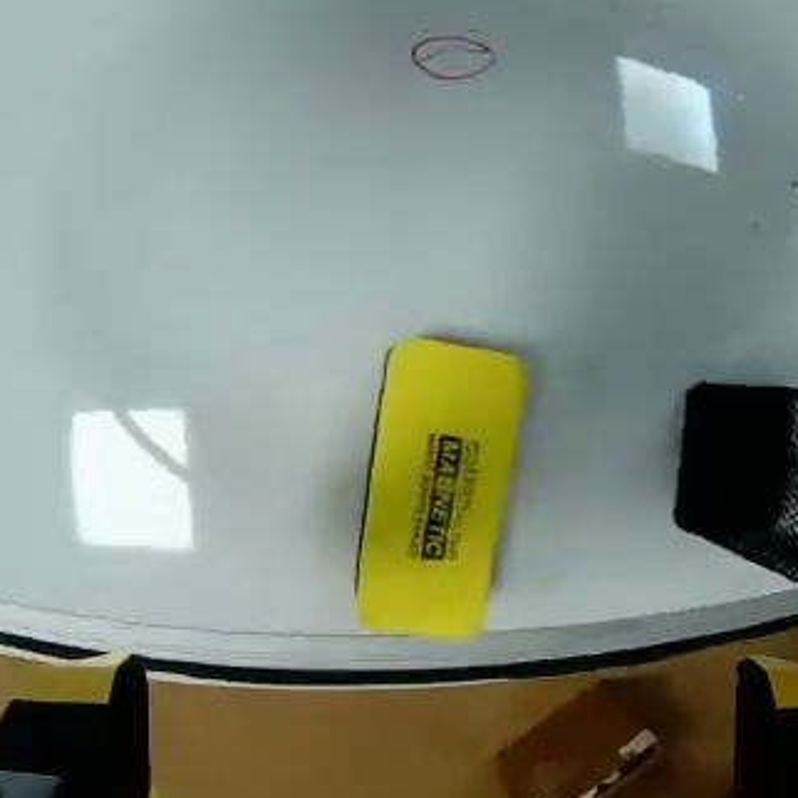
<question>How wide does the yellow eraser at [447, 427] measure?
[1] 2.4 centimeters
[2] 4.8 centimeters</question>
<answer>2</answer>
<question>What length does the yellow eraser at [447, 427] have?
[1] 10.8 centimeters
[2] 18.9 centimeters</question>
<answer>1</answer>
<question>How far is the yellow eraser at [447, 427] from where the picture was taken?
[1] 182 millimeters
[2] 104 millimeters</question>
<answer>1</answer>
